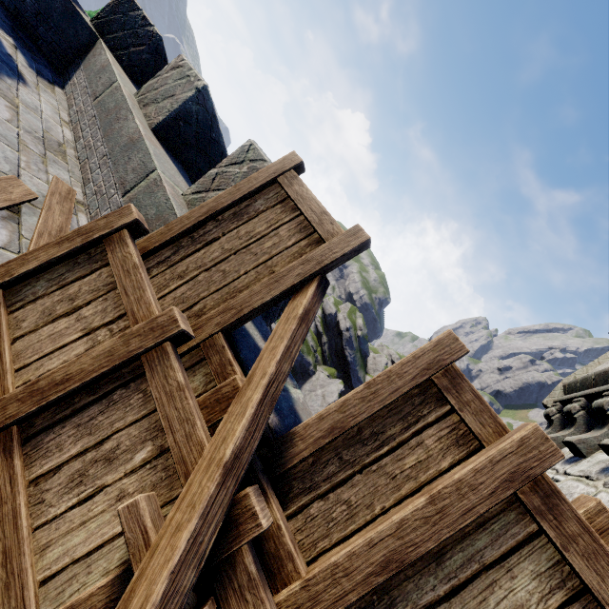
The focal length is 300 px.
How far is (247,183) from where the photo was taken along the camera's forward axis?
250 centimetres

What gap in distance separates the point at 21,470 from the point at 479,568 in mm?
2102

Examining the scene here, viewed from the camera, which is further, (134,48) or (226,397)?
(134,48)

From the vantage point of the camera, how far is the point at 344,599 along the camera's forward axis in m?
1.24

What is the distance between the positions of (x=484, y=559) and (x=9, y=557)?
200 centimetres

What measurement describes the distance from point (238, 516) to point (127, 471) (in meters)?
0.60

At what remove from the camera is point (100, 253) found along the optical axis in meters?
2.01

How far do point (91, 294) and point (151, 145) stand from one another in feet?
9.41

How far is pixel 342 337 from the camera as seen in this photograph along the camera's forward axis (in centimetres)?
5675

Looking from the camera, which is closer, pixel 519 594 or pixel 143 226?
pixel 519 594

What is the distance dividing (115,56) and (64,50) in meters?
0.98

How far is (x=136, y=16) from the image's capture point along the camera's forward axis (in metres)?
5.78

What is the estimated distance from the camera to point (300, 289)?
210 cm

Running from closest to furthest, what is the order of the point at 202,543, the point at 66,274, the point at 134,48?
the point at 202,543, the point at 66,274, the point at 134,48

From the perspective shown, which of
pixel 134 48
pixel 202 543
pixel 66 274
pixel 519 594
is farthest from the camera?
pixel 134 48

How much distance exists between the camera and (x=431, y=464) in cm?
156

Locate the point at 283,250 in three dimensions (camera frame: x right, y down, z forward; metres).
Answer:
(-0.16, -0.40, 2.24)

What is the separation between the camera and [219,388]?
5.45 ft

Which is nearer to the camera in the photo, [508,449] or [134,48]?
[508,449]

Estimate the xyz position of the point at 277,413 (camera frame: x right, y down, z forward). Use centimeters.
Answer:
(-18, 73, 205)

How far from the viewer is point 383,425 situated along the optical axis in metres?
1.67

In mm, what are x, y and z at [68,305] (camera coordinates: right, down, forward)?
(-1439, 9, 1860)

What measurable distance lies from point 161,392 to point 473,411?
161 centimetres
